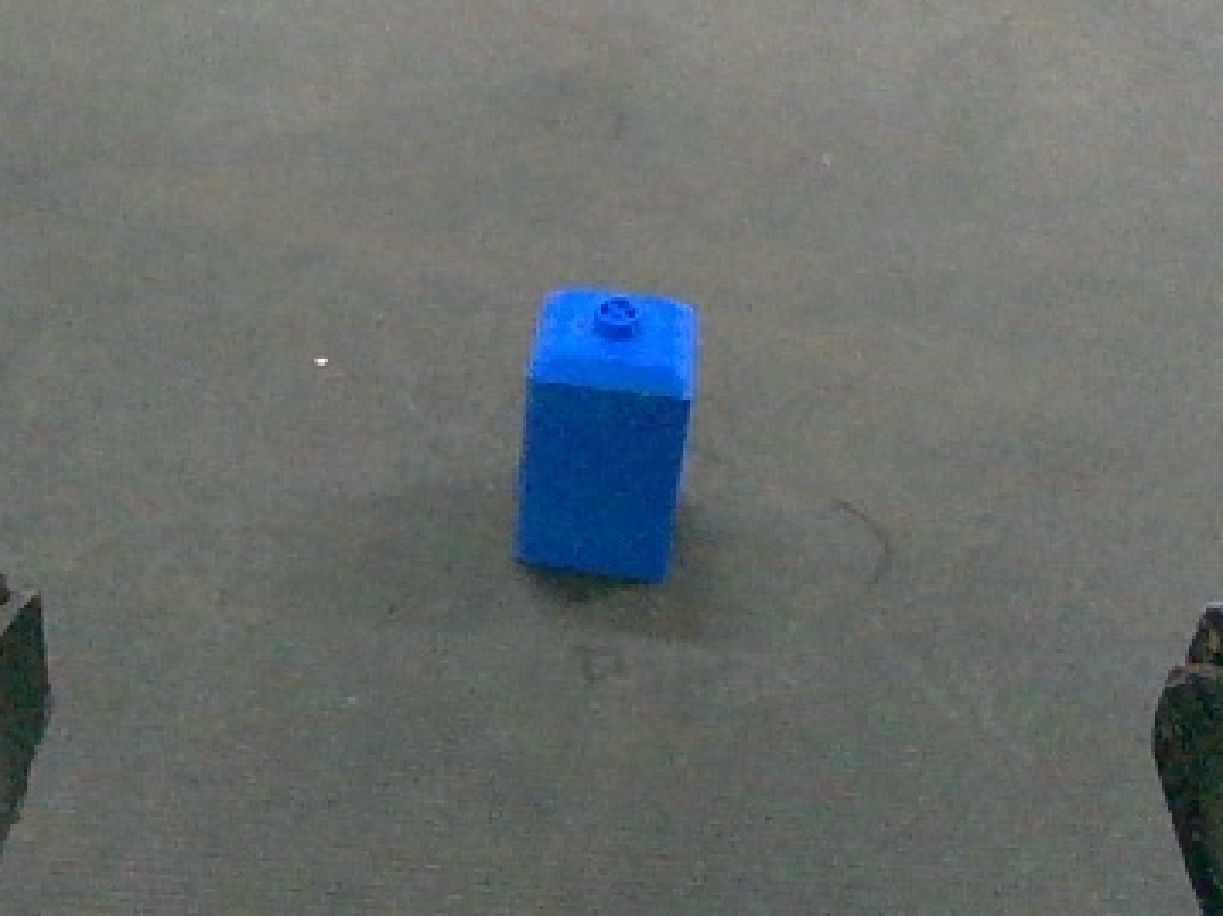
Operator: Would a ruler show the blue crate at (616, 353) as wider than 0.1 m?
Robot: no
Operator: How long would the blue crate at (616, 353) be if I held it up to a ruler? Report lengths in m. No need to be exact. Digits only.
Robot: 0.08
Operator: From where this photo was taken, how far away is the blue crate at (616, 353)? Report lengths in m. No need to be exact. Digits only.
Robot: 0.37
